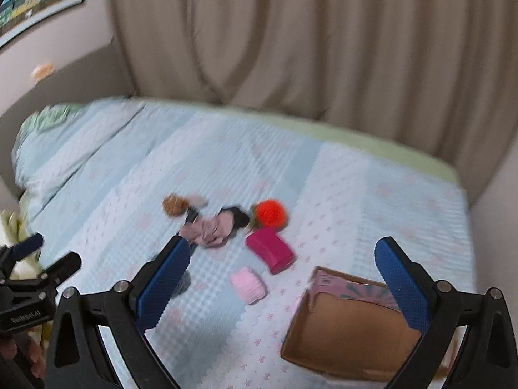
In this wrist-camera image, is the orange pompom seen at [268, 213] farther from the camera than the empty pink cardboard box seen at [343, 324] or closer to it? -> Farther.
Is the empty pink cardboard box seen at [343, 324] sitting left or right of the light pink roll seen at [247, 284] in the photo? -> Right.
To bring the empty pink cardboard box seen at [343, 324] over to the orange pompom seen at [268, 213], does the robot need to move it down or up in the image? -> Up.
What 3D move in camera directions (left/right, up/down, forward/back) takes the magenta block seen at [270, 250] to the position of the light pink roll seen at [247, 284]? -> 45 mm left; 62 mm down; 36 mm back.
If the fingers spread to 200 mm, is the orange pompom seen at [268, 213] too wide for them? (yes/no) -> No.
